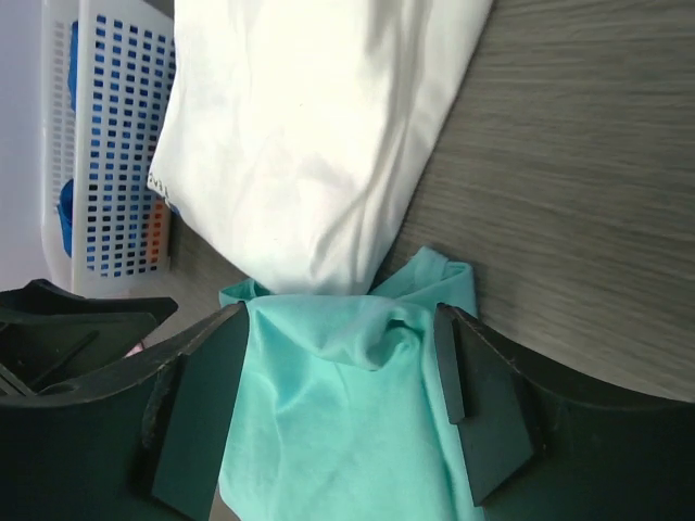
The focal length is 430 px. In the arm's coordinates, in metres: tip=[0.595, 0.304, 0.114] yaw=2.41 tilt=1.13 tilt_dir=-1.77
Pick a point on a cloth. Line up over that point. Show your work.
Cloth: at (310, 105)
Going straight down, the gripper lands at: (426, 303)
Error right in the image ≈ -0.070 m
Error up in the image ≈ 0.103 m
Image right, in the arm's axes = (cos(yaw), sin(yaw)) = (cos(2.41), sin(2.41)) = (-0.744, 0.668)
Image up, in the arm's axes = (-sin(yaw), cos(yaw)) = (-0.668, -0.744)
Move = error right × image right + error up × image up = -0.070 × (-0.744, 0.668) + 0.103 × (-0.668, -0.744) = (-0.017, -0.123) m
New position = tip + move = (0.595, 0.304) + (-0.017, -0.123) = (0.578, 0.181) m
Distance to move = √((-0.017)² + (-0.123)²) = 0.124 m
Lined up before the move (within 0.02 m)? 0.124 ≥ 0.02, so no
